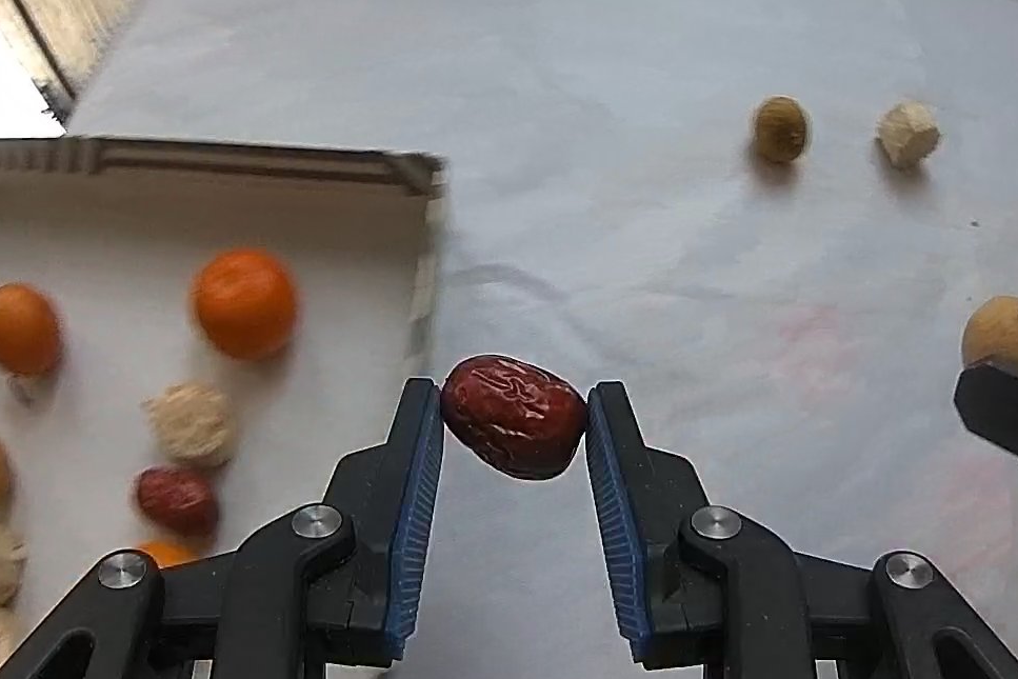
Query: Suppose the small round brown fruit at pixel (779,123) got nudged directly away from the red date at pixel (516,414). Would it move to the left or right in the image?
Result: right
Query: If this scene were split into depth-ordered layers for compositing, would the layer for the small round brown fruit at pixel (779,123) sit above the layer for the red date?
Result: no
Query: After turning this image 90 degrees to the left, is the small round brown fruit at pixel (779,123) in the bottom or top half?
Result: top
Query: For which would a laser rangefinder at the camera measure a longer light flight time: the red date or the small round brown fruit at pixel (779,123)?
Result: the small round brown fruit
Query: If the photo is revealed on screen with a downward wipe, which of the red date or the small round brown fruit at pixel (779,123) shows up first?
Result: the small round brown fruit
